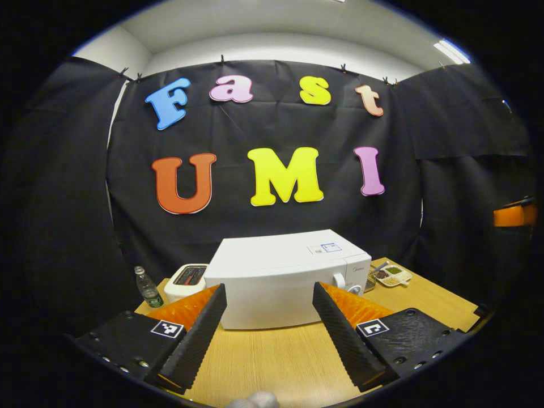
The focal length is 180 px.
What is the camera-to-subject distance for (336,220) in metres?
0.829

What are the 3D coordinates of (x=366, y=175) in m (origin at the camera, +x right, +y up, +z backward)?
(0.485, 0.165, -0.828)

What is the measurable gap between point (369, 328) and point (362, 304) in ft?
0.124

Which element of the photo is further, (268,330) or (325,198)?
(325,198)

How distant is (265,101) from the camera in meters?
0.781

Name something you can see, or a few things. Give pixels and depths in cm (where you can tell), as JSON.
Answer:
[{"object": "white toaster", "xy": [186, 280], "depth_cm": 43.1}, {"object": "small bottle", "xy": [147, 288], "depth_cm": 37.4}, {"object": "white microwave", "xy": [275, 283], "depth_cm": 34.3}, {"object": "wooden table", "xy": [280, 357]}]

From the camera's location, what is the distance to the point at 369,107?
808 millimetres

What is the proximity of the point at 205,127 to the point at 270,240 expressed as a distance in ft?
2.111

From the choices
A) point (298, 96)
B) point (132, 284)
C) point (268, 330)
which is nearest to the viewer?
point (268, 330)

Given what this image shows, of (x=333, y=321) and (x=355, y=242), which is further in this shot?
(x=355, y=242)

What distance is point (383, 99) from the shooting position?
2.685 feet

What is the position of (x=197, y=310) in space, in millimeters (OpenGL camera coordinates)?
(-49, -79, -92)

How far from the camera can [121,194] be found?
0.611 metres

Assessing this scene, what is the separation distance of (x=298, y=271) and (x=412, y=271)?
3.536ft

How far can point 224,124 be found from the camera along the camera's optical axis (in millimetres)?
758

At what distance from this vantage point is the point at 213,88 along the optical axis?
725 millimetres

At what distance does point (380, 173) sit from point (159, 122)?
1164 mm

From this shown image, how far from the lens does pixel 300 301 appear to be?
0.362 meters
